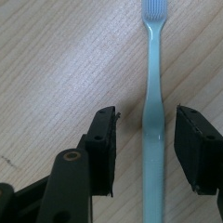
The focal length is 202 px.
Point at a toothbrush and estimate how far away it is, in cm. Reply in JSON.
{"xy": [153, 121], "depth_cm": 11.4}
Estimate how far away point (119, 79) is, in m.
0.11
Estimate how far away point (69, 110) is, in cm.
12.1
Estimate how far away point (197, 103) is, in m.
0.11
